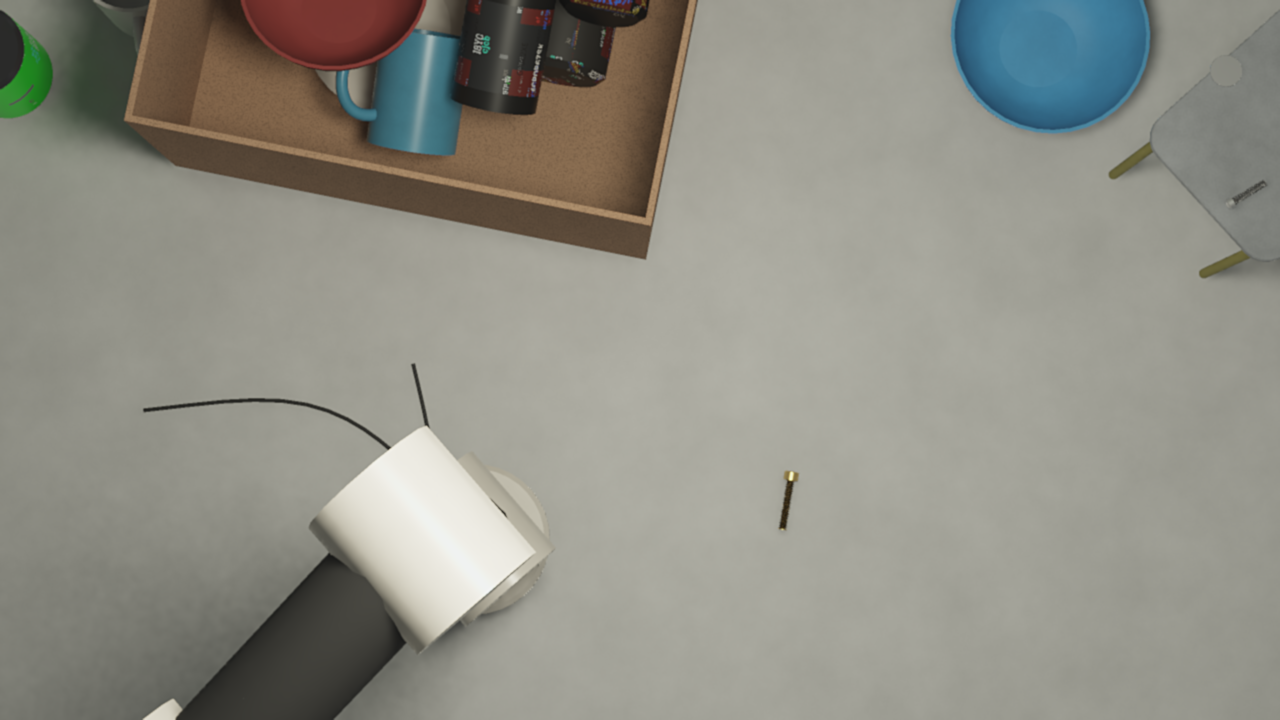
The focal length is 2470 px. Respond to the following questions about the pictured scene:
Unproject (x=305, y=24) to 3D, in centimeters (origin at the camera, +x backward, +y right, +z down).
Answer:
(-196.9, -26.6, -26.7)

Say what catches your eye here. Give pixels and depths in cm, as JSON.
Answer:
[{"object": "bolt", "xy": [787, 497], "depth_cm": 203.7}]

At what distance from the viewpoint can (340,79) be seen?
6.461ft

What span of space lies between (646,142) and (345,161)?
1.045 feet

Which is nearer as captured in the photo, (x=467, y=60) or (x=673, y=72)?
(x=467, y=60)

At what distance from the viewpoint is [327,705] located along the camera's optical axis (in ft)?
4.871

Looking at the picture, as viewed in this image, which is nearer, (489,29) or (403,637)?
(403,637)

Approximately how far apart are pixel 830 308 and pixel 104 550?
632mm

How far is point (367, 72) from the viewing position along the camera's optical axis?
2.060 metres

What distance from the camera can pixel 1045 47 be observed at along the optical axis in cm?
207.4

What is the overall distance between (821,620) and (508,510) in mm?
300

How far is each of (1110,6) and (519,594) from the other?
0.690 metres

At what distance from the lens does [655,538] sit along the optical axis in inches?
80.41

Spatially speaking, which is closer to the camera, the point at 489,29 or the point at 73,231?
the point at 489,29

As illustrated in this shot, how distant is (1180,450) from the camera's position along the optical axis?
205.4 centimetres

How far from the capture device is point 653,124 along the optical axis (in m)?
2.066

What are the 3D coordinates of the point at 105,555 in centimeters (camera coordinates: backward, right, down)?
(-203.5, -44.0, 16.1)

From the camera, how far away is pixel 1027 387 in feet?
6.746
